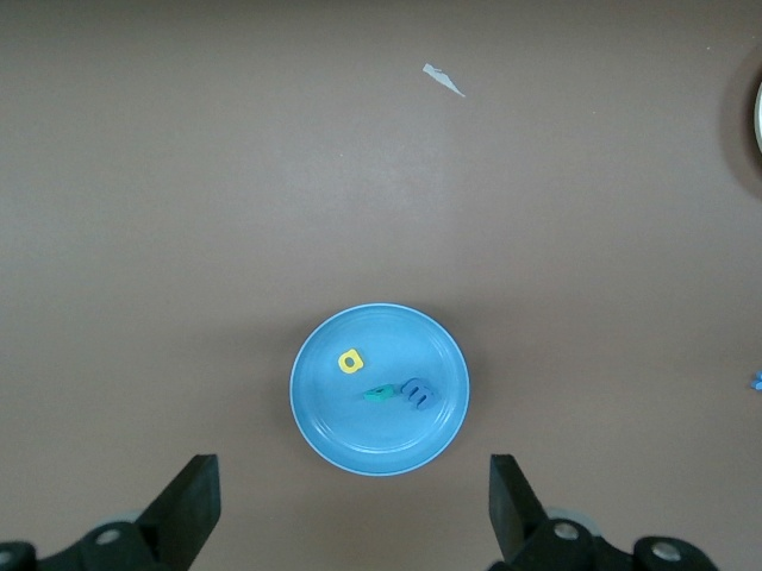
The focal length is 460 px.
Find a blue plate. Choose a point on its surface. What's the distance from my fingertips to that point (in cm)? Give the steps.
Where the fingertips would meet: pixel (355, 465), depth ≈ 16.4 cm
Blue plate: pixel (372, 437), depth ≈ 53.0 cm
Ahead = object depth - fingertip depth = 53.0 - 16.4 = 36.6 cm
Right of the fingertips ≈ -0.4 cm
Down from the fingertips ≈ 10.6 cm
Total distance = sqrt(ahead^2 + right^2 + down^2) = sqrt(36.6^2 + (-0.4)^2 + 10.6^2) = 38.1 cm
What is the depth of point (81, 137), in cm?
49.3
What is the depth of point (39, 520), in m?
0.537
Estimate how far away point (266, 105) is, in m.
0.496
